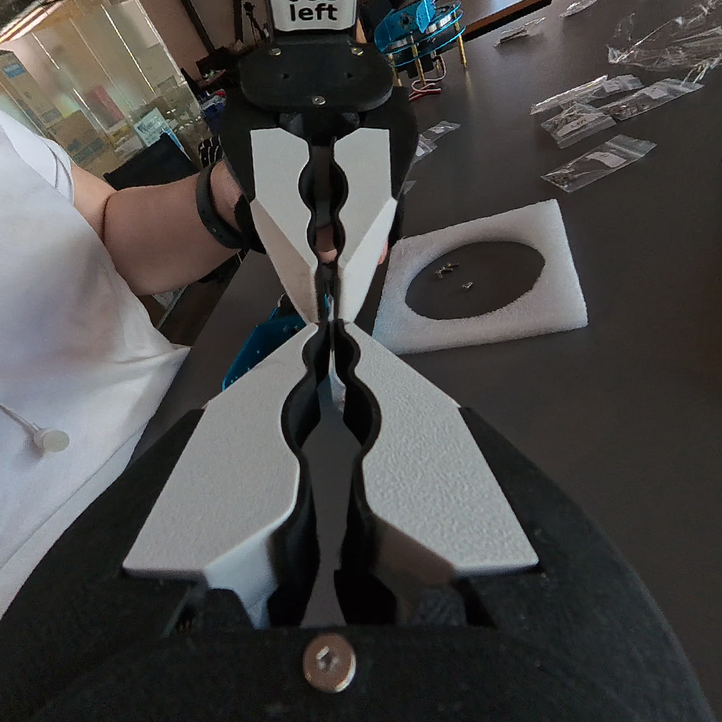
* **z offset the spot at pixel column 43, row 116 from the round cut-out at pixel column 491, row 277:** 217.2 centimeters
* **the blue chassis at pixel column 424, row 21 distance from viewpoint:** 54.5 centimeters
* **nearest pick (the spot at pixel column 646, row 501, the spot at pixel column 483, row 392):** the spot at pixel column 646, row 501
* **the spot at pixel column 79, row 47 vs the spot at pixel column 267, row 673 nearer:** the spot at pixel column 267, row 673
* **lens-to-spot at pixel column 453, row 234 distance:** 31.9 centimeters
* **the spot at pixel column 397, row 226 distance to camera:** 21.7 centimeters
